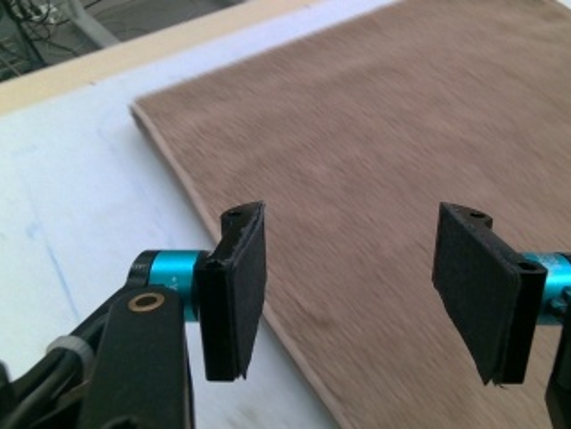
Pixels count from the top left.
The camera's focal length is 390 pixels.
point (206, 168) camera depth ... 0.238 m
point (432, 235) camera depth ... 0.201 m
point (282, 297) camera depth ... 0.185 m
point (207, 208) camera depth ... 0.219 m
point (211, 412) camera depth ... 0.158 m
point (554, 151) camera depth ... 0.232 m
